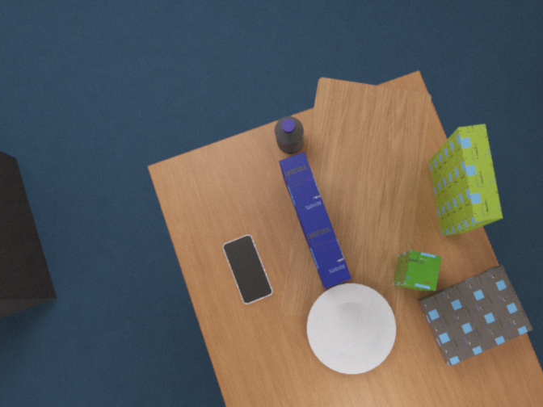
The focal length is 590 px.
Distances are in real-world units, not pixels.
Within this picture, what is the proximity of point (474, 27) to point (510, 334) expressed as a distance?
1.342 m

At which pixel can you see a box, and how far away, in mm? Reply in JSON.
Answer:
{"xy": [465, 182], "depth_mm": 1152}

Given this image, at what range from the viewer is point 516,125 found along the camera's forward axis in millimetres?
2136

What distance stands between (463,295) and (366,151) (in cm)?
42.1

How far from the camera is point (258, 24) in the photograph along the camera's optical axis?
2264 mm

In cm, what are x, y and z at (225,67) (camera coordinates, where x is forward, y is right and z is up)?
(224.8, -17.3, 52.0)

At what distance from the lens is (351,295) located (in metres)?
1.398

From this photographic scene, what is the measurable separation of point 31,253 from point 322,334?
1186 millimetres

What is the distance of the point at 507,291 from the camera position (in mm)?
1328

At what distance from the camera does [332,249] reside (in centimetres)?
122.6

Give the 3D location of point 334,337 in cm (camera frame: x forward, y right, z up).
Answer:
(139.3, 15.0, -32.0)

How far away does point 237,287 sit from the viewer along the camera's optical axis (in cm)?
142.4

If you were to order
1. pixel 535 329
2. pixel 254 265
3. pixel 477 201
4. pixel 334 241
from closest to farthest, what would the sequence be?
pixel 477 201, pixel 334 241, pixel 254 265, pixel 535 329

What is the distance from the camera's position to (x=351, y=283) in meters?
1.392

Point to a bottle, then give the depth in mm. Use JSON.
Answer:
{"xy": [289, 135], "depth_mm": 1356}

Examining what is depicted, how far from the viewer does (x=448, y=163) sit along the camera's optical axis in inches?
49.75

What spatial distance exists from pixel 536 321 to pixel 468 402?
827 mm

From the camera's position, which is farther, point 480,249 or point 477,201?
point 480,249

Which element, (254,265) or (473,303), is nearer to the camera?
(473,303)
